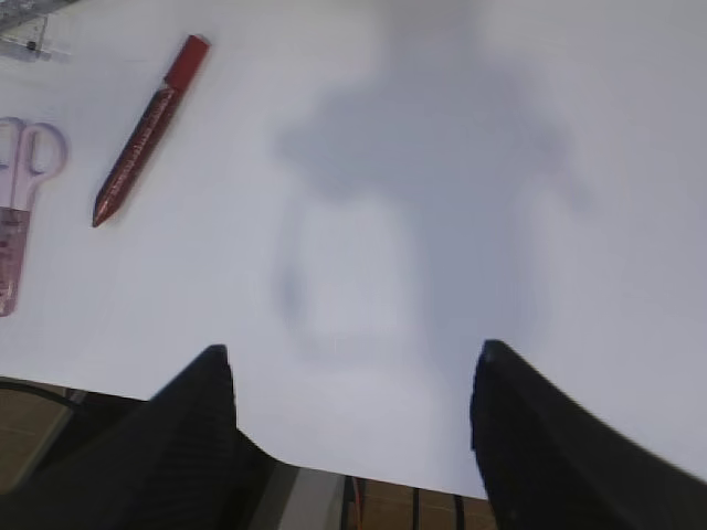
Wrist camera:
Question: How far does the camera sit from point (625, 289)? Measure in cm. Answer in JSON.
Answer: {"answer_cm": 32.1}

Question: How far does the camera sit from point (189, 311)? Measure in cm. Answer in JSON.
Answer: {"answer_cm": 33.8}

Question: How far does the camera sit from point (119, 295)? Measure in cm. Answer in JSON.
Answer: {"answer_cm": 34.0}

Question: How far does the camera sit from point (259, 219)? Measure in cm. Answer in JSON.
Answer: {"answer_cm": 33.3}

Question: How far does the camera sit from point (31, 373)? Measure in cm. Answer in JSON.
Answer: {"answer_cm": 34.6}

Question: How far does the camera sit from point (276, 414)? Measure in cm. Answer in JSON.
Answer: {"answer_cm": 33.7}

